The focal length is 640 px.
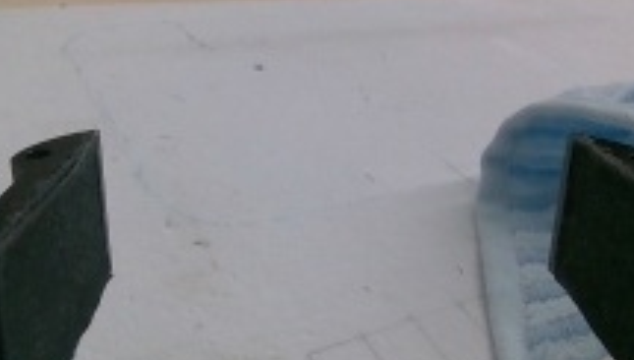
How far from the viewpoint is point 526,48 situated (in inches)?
17.25

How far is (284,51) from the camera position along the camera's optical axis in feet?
1.185

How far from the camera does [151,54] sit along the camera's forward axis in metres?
0.326

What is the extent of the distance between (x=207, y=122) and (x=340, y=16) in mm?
175

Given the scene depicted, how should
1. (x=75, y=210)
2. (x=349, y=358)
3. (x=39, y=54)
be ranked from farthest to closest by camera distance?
(x=39, y=54) → (x=349, y=358) → (x=75, y=210)

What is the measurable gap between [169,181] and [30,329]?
0.564ft

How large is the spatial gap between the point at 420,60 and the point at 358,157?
130 mm

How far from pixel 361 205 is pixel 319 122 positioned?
6.2 cm

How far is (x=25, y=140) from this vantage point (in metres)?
0.245

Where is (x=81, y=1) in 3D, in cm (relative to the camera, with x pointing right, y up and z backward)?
(-14.1, 10.6, -36.6)

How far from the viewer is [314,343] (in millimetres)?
193

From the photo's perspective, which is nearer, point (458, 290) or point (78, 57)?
point (458, 290)

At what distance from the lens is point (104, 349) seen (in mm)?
176

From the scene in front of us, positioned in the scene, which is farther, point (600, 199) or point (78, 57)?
point (78, 57)

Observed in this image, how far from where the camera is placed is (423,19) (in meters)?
0.448

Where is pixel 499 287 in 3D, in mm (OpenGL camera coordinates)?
(63, -37, -229)

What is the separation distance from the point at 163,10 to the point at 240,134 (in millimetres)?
141

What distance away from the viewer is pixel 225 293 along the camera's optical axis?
202 mm

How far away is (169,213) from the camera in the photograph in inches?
8.91

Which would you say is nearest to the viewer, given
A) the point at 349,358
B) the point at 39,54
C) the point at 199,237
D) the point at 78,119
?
the point at 349,358

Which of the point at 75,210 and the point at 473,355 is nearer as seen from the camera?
the point at 75,210

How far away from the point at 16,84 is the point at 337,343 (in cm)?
18.8

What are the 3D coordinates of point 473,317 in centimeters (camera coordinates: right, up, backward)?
(5.0, -4.4, -21.6)
